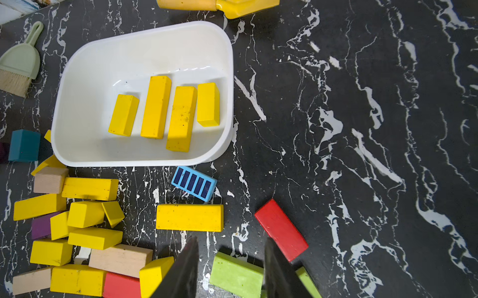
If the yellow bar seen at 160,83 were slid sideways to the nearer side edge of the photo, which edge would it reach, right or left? left
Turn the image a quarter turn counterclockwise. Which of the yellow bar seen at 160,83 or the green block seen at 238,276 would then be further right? the green block
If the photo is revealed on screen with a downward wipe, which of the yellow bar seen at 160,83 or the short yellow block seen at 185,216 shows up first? the yellow bar
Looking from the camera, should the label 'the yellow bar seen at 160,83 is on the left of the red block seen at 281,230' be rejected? no
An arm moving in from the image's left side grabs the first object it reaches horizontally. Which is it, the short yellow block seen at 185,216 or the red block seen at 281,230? the short yellow block
